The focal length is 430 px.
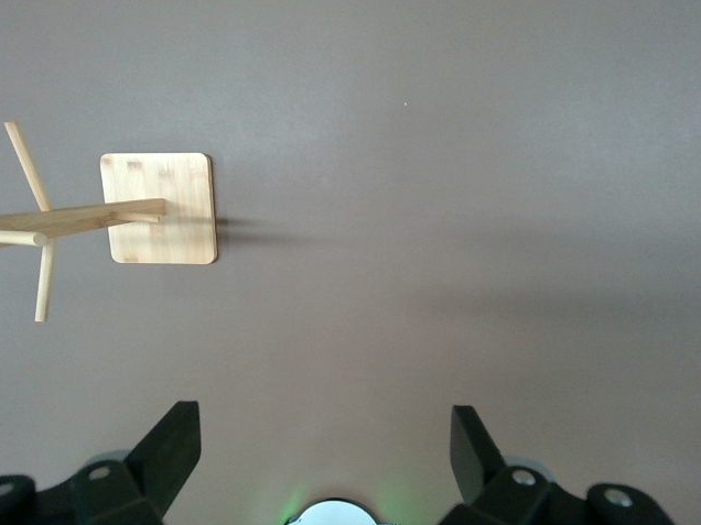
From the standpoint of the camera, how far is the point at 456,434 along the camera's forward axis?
0.14m

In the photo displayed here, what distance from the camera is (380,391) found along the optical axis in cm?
65.5

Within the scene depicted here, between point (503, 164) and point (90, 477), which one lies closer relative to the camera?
point (90, 477)

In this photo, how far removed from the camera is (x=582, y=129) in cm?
55.9

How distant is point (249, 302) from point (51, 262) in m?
0.28

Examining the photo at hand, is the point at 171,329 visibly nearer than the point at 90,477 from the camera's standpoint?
No

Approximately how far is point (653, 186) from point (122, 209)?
67.8cm

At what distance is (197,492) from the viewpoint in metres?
0.72

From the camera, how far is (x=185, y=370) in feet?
2.20

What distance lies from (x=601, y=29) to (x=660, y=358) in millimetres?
462

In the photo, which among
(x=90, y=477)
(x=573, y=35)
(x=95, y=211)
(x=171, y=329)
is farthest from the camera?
(x=171, y=329)

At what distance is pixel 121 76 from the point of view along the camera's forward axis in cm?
58.7

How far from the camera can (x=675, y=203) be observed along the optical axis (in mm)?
571

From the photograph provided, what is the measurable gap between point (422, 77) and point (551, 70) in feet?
0.54

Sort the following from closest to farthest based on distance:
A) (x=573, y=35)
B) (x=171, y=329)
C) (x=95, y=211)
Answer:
(x=95, y=211) < (x=573, y=35) < (x=171, y=329)

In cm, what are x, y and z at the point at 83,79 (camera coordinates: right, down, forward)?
(-37.0, -25.3, 59.2)

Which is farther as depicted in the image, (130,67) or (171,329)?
(171,329)

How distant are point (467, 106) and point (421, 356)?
0.36 metres

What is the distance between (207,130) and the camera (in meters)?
0.59

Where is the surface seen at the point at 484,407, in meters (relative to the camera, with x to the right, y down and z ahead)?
(0.205, 0.223, 0.648)

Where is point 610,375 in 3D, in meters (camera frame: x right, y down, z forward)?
(0.385, 0.169, 0.624)

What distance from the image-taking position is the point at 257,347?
25.76 inches

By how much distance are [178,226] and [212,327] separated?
0.16m
